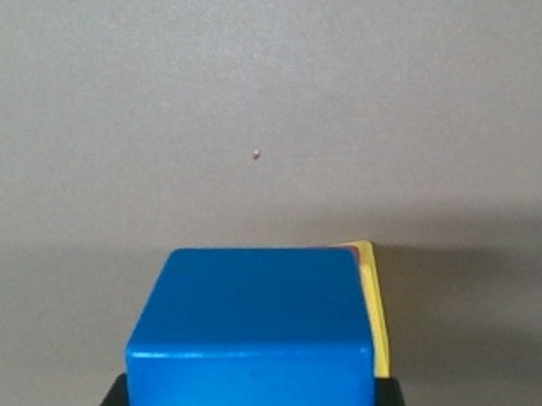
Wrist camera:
which one closer to camera, the spot at [370, 284] or the spot at [26, 213]?
the spot at [370, 284]
Camera-to-spot at [318, 12] range? Answer in mm. A rough figure will do. Spell it out.
two hundred eighty-four millimetres
What is the distance between the camera and the spot at [83, 391]? Answer in mm. A rough figure will do. Spell it out.
three hundred twenty-five millimetres
Check whether the distance from the camera to the spot at [100, 232] exceeds 410 millimetres.
no
